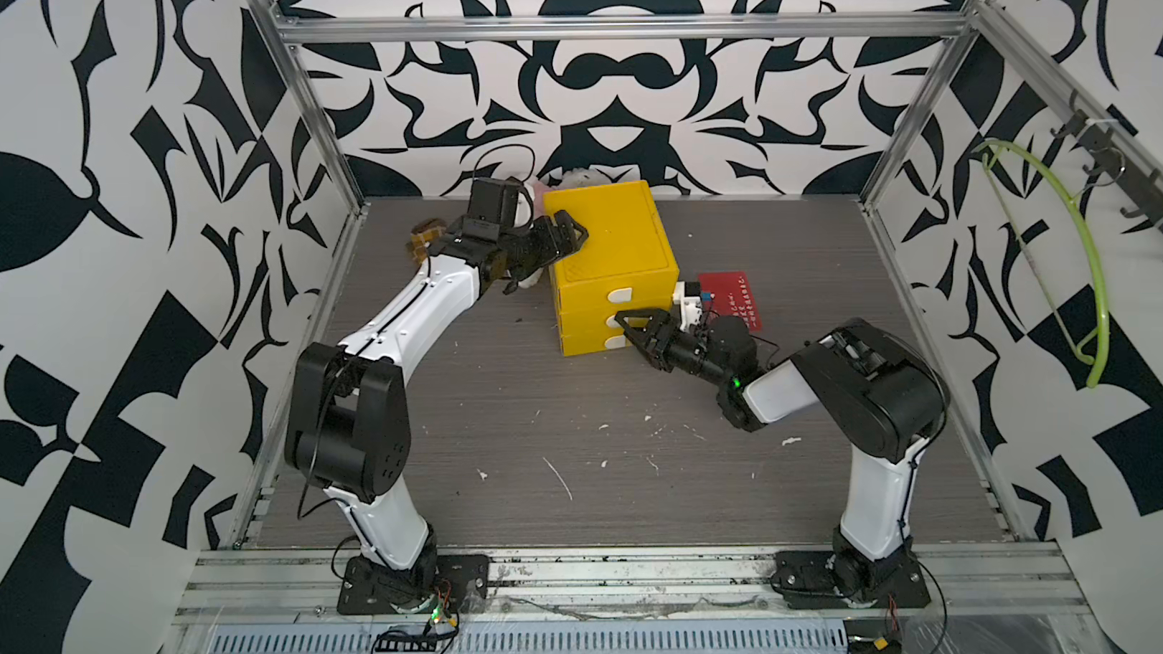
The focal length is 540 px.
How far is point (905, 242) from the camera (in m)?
1.165
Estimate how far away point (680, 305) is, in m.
0.883
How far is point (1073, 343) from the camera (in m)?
0.724
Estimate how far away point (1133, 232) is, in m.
0.676
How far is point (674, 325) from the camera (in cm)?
83.7
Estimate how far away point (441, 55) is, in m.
1.000
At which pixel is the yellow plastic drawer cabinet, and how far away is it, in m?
(625, 261), 0.842 m
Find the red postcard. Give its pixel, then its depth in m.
(731, 295), 1.063 m
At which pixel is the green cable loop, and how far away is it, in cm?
(1099, 358), 67.4 cm
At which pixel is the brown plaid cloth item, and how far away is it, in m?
(417, 244), 1.126 m
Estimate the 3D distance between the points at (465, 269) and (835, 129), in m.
0.881
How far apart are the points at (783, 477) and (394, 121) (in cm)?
96.9
